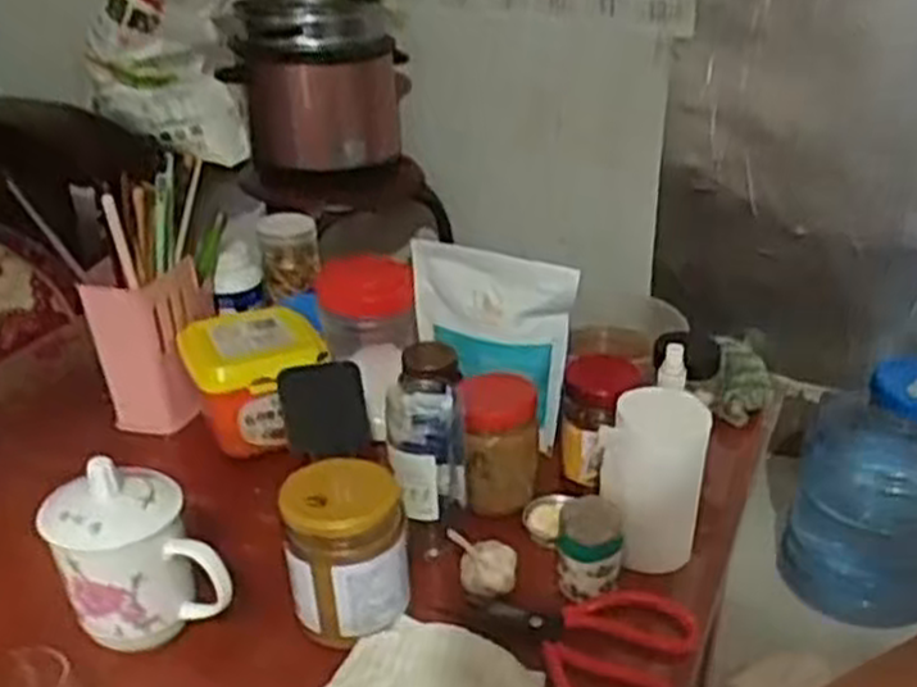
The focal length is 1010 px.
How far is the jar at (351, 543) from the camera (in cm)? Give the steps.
Edges: (323, 460), (352, 646)
Actual span ≈ 13.0 cm
Apparent span = √((352 − 323)² + (646 − 460)²) = 188 px
Distance = focal length × actual span ÷ apparent span = 1010 × 13.0 ÷ 188 = 69.8 cm
